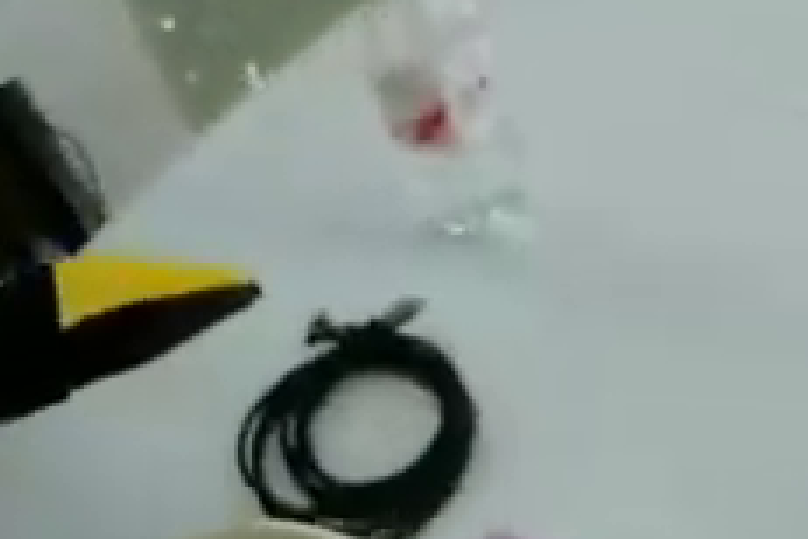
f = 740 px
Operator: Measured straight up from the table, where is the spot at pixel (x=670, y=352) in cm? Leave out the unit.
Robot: 0.0
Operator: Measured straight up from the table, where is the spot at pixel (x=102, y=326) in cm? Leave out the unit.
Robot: 16.8
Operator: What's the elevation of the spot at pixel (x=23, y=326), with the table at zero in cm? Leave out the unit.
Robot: 17.6
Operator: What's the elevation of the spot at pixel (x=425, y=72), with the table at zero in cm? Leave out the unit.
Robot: 10.5
